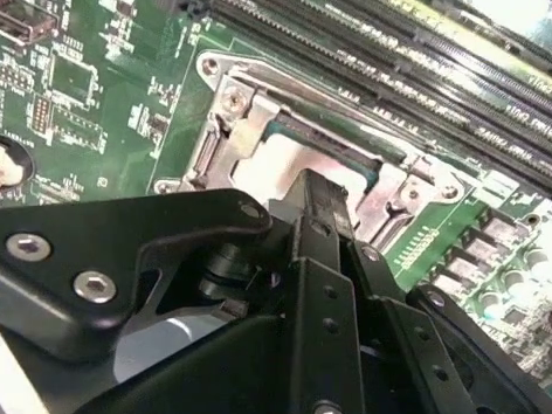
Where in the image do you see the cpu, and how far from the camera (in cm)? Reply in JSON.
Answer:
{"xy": [285, 159], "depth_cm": 16.6}

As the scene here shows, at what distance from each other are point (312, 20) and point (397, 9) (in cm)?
2.5

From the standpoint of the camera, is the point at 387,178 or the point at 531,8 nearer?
the point at 531,8

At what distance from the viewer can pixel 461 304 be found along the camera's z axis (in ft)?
0.637

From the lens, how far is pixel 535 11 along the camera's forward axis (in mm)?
131

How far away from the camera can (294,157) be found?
165 millimetres

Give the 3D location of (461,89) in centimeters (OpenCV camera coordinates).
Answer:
(5.9, -3.7, 14.6)

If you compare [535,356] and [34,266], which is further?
[535,356]

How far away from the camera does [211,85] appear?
161 mm

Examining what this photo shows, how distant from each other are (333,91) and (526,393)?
4.07 inches

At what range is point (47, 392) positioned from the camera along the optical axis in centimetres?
6.5

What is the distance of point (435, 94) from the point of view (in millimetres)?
148

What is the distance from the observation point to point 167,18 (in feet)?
0.503

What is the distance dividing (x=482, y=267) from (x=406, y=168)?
0.055m

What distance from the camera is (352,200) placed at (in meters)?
0.171

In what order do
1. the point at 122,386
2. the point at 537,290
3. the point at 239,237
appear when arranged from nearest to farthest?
the point at 122,386, the point at 239,237, the point at 537,290

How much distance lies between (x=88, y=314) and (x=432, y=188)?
0.129m

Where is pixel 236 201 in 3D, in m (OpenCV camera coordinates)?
(-0.010, -0.001, 0.118)
